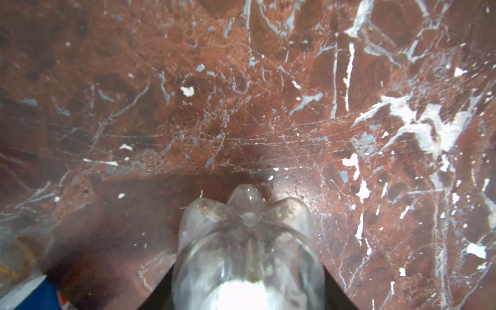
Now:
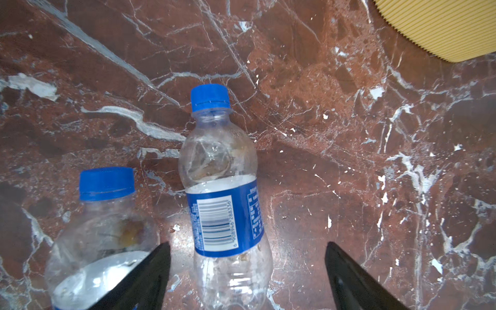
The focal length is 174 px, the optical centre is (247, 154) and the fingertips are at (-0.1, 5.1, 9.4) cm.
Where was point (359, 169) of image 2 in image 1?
[298, 163]
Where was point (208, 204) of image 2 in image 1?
out of view
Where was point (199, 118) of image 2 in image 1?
out of view
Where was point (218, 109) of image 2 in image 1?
out of view
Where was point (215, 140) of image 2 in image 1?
out of view
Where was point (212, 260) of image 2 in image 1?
out of view
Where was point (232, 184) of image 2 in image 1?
out of view
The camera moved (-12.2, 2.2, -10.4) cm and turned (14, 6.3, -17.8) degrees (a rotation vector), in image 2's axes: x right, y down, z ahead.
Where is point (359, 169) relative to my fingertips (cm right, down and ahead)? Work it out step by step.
In image 1: (298, 163)
Lens distortion: small
Without the rotation = (298, 163) rotated by (-14, -6.3, 17.8) degrees = (268, 219)
Shift in x = 268 − 359 = -91 px
Pixels from centre = 268 − 247 = 21 px
Depth = (focal length × move right − pixels from centre × move ahead) ÷ shift = (174 × (-12.2) − 21 × (-10.4)) ÷ (-91) = (-2122.8 − (-218.4)) ÷ (-91) = -1904.4 ÷ (-91) = 20.9 cm
Right of the camera = (x − centre x) × depth ÷ focal length = (359 − 247) × 20.9 ÷ 174 = 13.5 cm
Down from the camera = (y − centre y) × depth ÷ focal length = (169 − 154) × 20.9 ÷ 174 = 1.8 cm
From the fingertips = (right, down, depth) − fingertips = (13.5, 1.8, 20.9) − (-0.1, 5.1, 9.4) = (13.6, -3.3, 11.5) cm
Is that point where the fingertips would close? no
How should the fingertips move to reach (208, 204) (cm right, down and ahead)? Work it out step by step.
In image 1: out of view, so can't triangulate
Depth by eye ≈ 11.5 cm
Right of the camera ≈ -2.5 cm
Down from the camera ≈ 3.1 cm
From the fingertips = (right, down, depth) − fingertips = (-2.5, 3.1, 11.5) − (-0.1, 5.1, 9.4) = (-2.4, -2.0, 2.1) cm
Is that point where the fingertips would close? no
